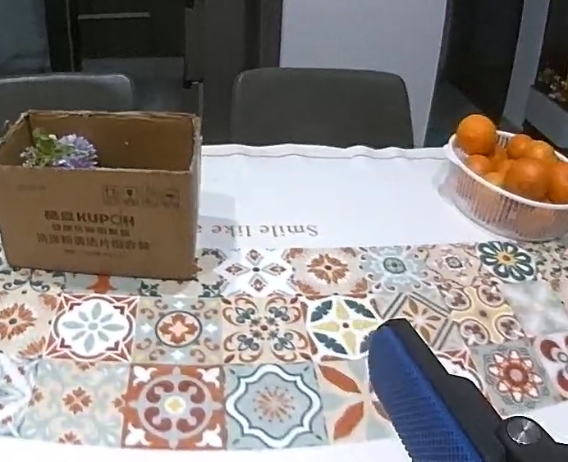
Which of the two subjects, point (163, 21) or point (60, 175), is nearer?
point (60, 175)

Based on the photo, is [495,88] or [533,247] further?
[495,88]

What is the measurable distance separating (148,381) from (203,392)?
5.4 cm

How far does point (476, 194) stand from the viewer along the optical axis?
74.0 centimetres

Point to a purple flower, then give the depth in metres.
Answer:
(71, 146), 0.584 metres

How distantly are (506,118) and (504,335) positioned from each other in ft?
9.340

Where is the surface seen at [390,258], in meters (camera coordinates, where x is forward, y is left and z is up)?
(0.666, -0.143, -0.037)

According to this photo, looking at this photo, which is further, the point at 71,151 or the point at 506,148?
the point at 506,148

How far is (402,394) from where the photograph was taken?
105 millimetres

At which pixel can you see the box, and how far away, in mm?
(97, 207), 514 mm

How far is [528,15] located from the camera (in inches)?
103.85

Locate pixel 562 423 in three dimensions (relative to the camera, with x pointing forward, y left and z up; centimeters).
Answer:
(45.9, -30.9, -20.7)

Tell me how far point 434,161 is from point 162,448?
0.713 m

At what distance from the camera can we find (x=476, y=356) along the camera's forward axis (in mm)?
534

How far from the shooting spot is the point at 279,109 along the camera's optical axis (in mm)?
938

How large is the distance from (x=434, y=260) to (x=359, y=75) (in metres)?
0.460

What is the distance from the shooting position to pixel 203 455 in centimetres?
40.8

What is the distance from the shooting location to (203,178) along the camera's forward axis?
30.92 inches

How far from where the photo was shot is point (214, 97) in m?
1.930
